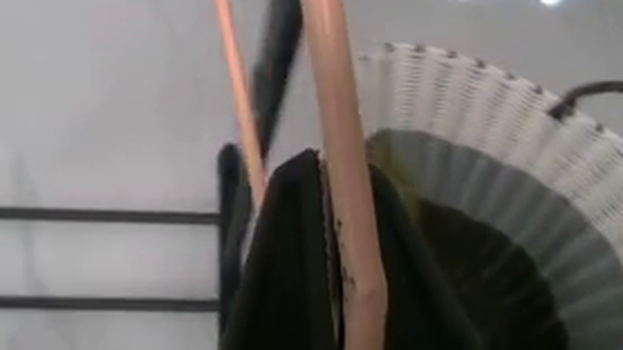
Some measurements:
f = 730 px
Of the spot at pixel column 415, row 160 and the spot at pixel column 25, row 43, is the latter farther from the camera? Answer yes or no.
Yes.
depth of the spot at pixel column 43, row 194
The depth is 1144 mm.
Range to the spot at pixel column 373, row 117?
I'd say 909 mm.
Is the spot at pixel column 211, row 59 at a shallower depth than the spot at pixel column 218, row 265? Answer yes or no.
No.
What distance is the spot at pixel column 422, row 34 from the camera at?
Roughly 1436 mm.
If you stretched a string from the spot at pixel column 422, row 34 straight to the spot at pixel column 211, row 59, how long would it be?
The distance is about 418 mm.
